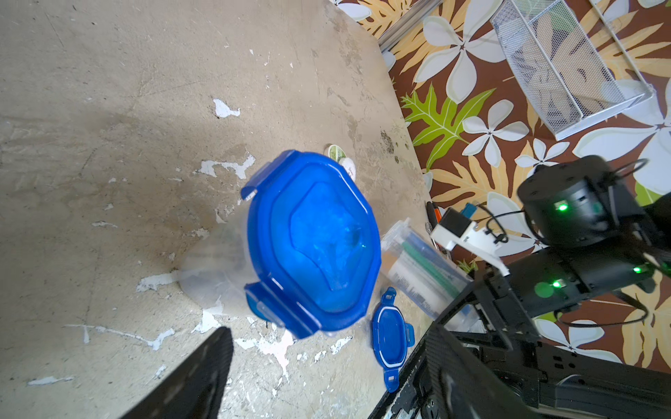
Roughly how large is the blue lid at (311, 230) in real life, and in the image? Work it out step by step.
True size ≈ 7.7 cm
Edge pixels: (308, 153), (315, 332)
Apparent size = √((315 - 308)² + (332 - 153)²) = 179 px
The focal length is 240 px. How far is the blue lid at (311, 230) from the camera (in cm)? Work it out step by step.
Depth = focal length · true size / apparent size = 240 · 7.7 / 179 = 10.3 cm
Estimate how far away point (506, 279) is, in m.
0.268
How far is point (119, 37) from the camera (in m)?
0.211
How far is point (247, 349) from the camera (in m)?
0.215
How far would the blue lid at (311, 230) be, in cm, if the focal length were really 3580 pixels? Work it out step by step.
Depth = focal length · true size / apparent size = 3580 · 7.7 / 179 = 154.0 cm
